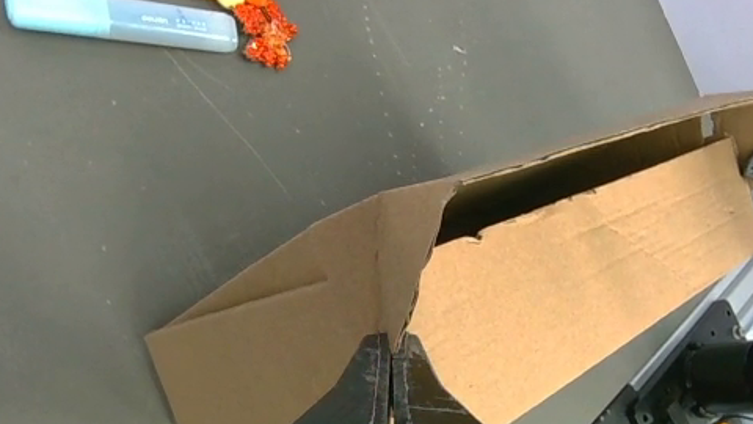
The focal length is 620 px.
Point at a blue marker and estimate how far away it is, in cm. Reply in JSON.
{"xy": [44, 8], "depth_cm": 30.1}
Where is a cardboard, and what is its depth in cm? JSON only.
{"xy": [567, 248], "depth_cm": 21.3}
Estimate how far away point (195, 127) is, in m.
0.351
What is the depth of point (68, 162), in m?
0.311
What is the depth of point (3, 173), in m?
0.294
